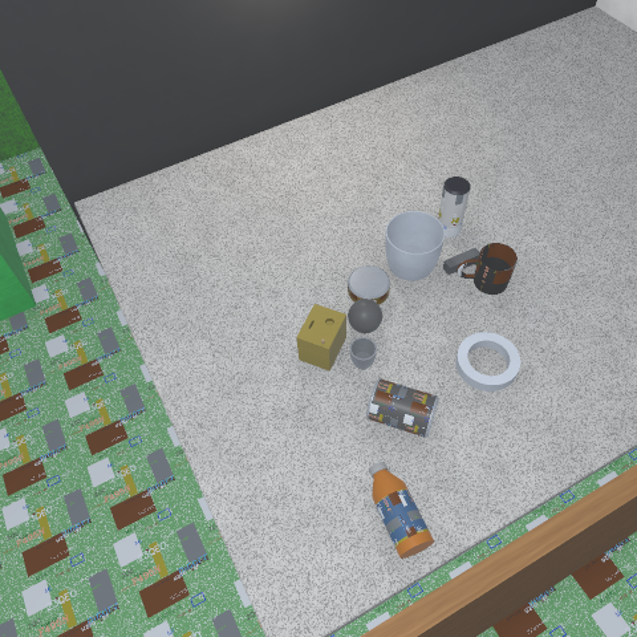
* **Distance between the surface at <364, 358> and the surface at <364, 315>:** 0.088 metres
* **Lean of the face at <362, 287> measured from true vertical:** 88°
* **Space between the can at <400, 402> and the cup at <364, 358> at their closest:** 0.045 metres
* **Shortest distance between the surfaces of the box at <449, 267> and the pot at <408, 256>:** 0.013 metres
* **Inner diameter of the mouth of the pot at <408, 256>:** 0.112 metres
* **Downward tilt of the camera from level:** 55°
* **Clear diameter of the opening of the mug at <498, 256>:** 0.070 metres
